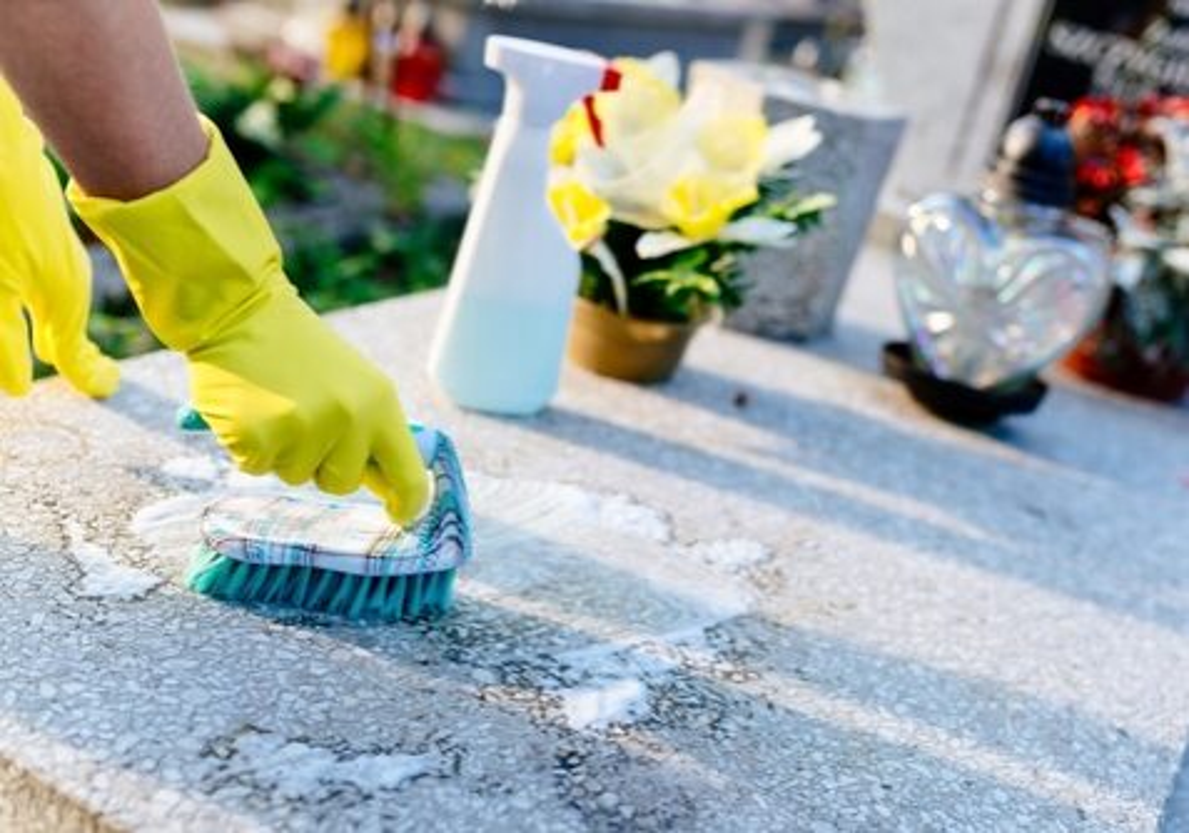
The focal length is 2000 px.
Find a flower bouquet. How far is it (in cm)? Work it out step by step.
Location: (671, 208)
Opposite edges: (609, 375), (724, 71)
Size in pixels = √((724 − 609)² + (375 − 71)²) = 325 px
Actual size ≈ 22.9 cm
Distance = focal length × actual size ÷ size in pixels = 2000 × 22.9 ÷ 325 = 140.9 cm
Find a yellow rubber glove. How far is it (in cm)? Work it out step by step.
Location: (257, 337)
Opposite edges: (73, 183), (407, 522)
Size in pixels = √((407 − 73)² + (522 − 183)²) = 476 px
Actual size ≈ 23.0 cm
Distance = focal length × actual size ÷ size in pixels = 2000 × 23.0 ÷ 476 = 96.6 cm
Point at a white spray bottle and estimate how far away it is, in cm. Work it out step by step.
Location: (514, 243)
Opposite edges: (494, 412), (544, 43)
Size in pixels = √((544 − 494)² + (412 − 43)²) = 372 px
Actual size ≈ 24.5 cm
Distance = focal length × actual size ÷ size in pixels = 2000 × 24.5 ÷ 372 = 131.7 cm
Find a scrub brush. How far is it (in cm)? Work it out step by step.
Location: (337, 547)
Opposite edges: (193, 559), (469, 539)
Size in pixels = √((469 − 193)² + (559 − 539)²) = 277 px
Actual size ≈ 14.4 cm
Distance = focal length × actual size ÷ size in pixels = 2000 × 14.4 ÷ 277 = 104.0 cm
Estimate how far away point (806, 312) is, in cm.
171.5
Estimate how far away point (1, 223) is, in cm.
110.0
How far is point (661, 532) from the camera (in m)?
1.22
